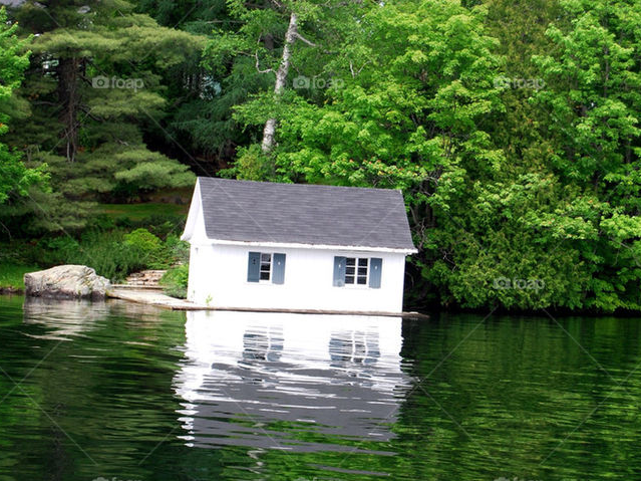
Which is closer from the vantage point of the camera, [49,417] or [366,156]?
[49,417]

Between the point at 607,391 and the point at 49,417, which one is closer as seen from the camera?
the point at 49,417

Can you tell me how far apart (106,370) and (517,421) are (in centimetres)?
776

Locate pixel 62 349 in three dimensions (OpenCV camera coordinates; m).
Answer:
(-5.54, 2.35, 21.47)

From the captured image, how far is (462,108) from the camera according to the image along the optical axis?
43.5 metres

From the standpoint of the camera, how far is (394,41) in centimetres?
4509

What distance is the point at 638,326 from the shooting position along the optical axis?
127ft

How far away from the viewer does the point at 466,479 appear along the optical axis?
39.2ft

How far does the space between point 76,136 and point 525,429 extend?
36.3 meters

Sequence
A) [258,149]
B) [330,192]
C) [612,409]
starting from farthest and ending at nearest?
[258,149], [330,192], [612,409]

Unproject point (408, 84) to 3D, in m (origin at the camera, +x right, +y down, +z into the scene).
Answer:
(3.94, -6.95, 44.89)

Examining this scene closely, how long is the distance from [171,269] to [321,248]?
9397mm

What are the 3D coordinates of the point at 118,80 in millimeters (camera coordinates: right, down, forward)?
(-9314, -7368, 46136)

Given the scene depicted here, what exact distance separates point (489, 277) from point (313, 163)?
30.2ft

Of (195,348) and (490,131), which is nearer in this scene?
(195,348)

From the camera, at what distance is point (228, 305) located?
3663 cm

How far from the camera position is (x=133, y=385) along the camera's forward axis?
1725 centimetres

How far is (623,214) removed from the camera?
43.7 metres

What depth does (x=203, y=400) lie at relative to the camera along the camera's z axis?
52.7ft

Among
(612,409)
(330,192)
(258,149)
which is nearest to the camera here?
(612,409)

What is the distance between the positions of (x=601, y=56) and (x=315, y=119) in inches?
517

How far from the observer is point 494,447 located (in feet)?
45.5

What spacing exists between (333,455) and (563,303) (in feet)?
105
